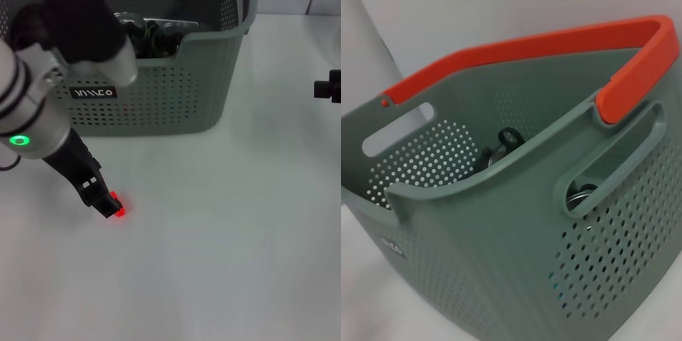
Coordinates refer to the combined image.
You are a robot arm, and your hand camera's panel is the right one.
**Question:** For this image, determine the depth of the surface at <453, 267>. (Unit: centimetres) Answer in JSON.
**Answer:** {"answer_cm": 29.8}

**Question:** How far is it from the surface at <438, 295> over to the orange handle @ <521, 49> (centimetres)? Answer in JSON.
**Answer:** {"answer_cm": 28.7}

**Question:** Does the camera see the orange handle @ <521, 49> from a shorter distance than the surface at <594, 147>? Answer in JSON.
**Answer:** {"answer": false}

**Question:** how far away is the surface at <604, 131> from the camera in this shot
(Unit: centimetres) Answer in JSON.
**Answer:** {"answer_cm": 27.2}

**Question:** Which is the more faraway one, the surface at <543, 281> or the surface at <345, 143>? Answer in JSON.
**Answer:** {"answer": "surface at <345, 143>"}

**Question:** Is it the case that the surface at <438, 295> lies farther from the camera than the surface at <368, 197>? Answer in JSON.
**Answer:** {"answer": false}

